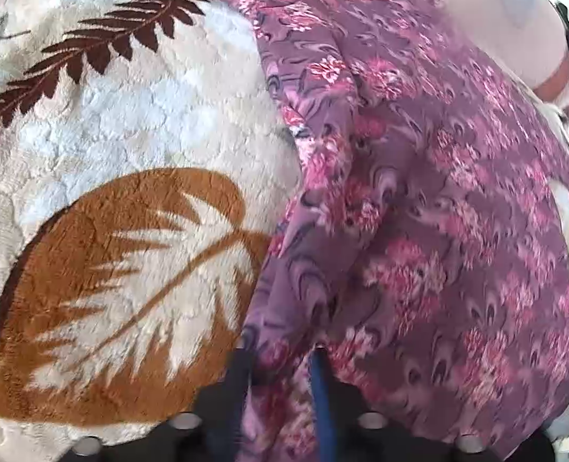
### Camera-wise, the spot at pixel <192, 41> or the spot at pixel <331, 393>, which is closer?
The spot at pixel <331, 393> is closer to the camera.

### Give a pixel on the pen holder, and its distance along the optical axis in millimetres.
I can't answer that: there isn't a pen holder in the photo.

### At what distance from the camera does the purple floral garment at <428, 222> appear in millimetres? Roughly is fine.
It's about 200 mm away.

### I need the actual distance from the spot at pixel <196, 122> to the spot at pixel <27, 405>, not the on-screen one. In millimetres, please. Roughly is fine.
Around 155 mm.

